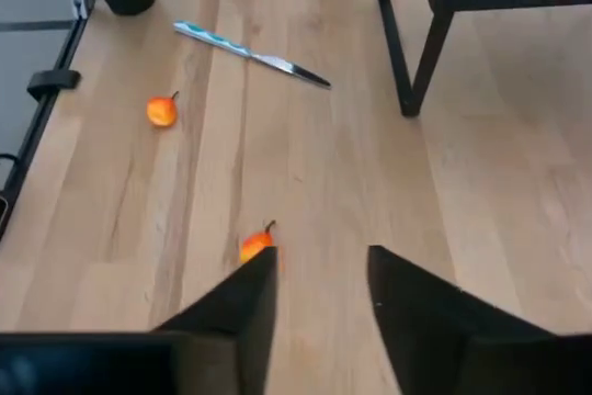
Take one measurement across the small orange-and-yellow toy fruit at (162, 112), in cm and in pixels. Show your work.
Real size ≈ 3.1 cm
Opposite edges: (162, 97), (162, 126)
Apparent size = 126 - 97 = 29 px
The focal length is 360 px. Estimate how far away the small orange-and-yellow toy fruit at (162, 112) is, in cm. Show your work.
Depth = focal length * real size / apparent size = 360 * 3.1 / 29 = 38.5 cm
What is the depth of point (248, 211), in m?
0.339
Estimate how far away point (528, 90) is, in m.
0.386
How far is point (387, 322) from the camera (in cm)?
8.9
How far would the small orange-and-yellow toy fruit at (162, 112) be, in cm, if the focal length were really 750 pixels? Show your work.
Depth = focal length * real size / apparent size = 750 * 3.1 / 29 = 80.2 cm
